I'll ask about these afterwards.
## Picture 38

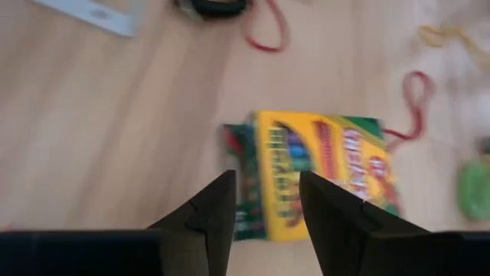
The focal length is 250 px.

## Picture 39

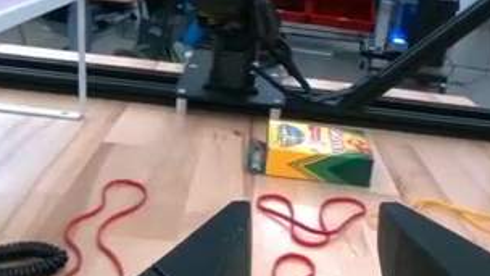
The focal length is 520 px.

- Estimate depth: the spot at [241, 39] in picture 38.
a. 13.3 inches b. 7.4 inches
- b
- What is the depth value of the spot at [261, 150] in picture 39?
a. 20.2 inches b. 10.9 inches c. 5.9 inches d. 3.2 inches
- a
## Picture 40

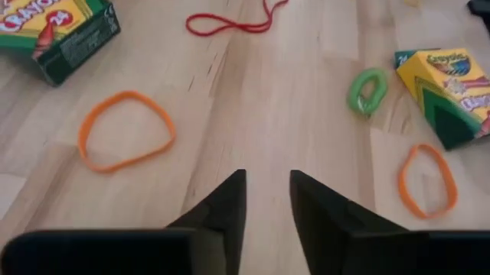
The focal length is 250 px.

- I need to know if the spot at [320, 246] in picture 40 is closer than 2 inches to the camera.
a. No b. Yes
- a
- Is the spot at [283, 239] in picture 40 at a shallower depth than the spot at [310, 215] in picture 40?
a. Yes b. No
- b
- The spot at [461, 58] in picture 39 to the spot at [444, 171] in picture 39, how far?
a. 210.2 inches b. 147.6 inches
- b
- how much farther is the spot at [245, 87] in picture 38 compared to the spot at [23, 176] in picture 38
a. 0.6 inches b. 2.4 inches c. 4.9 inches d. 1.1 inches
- b
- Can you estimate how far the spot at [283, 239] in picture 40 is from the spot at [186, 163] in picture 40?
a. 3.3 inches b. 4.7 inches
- a
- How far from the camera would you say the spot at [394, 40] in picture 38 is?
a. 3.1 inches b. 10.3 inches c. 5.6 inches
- b
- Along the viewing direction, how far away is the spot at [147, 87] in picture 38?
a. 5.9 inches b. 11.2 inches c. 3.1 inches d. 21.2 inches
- a
